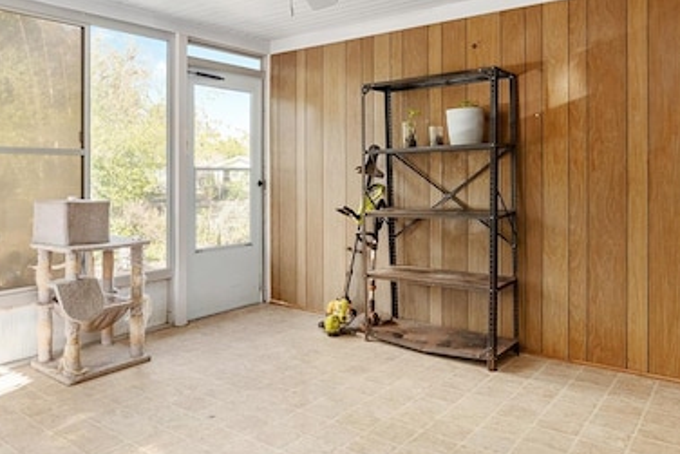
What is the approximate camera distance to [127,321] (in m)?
4.25

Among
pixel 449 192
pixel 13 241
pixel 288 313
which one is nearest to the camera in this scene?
pixel 13 241

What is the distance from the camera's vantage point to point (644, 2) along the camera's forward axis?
353cm

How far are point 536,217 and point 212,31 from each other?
9.41ft

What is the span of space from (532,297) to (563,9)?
1.88 meters

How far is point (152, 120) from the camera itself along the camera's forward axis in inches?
168

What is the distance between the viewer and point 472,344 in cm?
398

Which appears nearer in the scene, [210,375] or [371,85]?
[210,375]

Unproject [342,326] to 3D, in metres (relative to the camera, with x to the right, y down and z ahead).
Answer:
(0.00, 0.74, 4.47)

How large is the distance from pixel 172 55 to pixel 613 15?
10.00 feet

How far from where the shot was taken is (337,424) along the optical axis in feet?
9.63

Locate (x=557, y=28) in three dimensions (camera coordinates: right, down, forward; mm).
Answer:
(1385, -1289, 3810)

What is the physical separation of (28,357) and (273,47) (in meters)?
3.24

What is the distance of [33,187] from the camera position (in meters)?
3.57

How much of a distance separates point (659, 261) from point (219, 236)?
3.19m

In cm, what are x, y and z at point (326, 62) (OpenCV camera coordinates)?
(-12, -141, 484)

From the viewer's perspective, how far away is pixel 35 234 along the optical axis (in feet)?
11.3

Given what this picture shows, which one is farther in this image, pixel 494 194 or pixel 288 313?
pixel 288 313

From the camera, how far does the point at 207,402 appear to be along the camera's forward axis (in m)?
3.12

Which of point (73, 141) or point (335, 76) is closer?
point (73, 141)

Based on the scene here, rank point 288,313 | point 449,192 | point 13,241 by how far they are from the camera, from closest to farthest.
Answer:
point 13,241
point 449,192
point 288,313

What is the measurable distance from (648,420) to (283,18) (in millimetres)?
3454

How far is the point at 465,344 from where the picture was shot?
13.1ft
